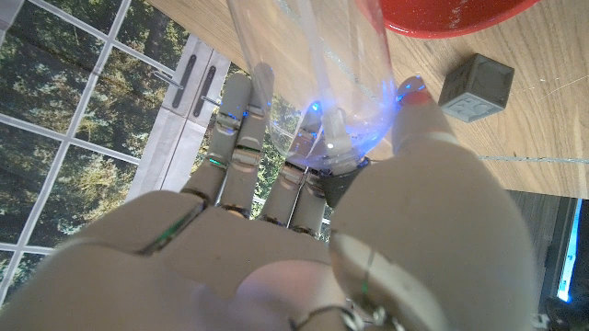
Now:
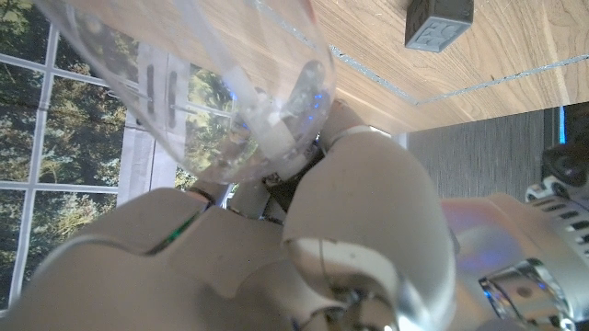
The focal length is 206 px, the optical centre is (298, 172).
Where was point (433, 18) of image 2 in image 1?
[468, 94]
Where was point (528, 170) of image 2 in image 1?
[534, 246]
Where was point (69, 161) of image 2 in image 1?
[105, 125]
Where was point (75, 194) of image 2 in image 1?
[102, 156]
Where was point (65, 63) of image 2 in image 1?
[125, 38]
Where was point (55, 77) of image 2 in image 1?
[113, 48]
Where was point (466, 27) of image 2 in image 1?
[497, 109]
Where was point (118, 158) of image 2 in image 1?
[147, 133]
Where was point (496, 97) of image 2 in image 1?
[515, 172]
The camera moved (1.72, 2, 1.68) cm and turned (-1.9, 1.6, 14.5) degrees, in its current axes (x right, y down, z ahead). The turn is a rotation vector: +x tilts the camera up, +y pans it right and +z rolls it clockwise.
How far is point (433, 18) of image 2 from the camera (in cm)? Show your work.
Match in image 1: (468, 94)
Lens distortion: small, but non-square pixels can throw off triangulation
Estimated depth ≈ 25.1 cm
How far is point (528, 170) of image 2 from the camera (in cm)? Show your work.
Match in image 1: (534, 246)
Lens distortion: small, but non-square pixels can throw off triangulation
Estimated depth ≈ 108.1 cm
